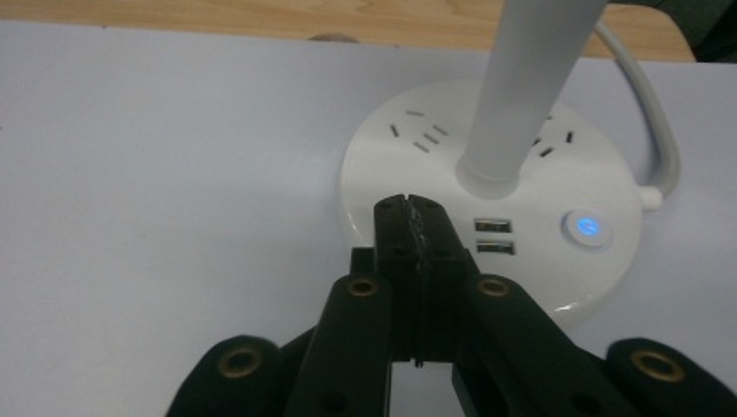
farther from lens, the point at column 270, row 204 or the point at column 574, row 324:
The point at column 270, row 204
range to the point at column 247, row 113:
213 millimeters
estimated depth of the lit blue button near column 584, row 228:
134 millimeters
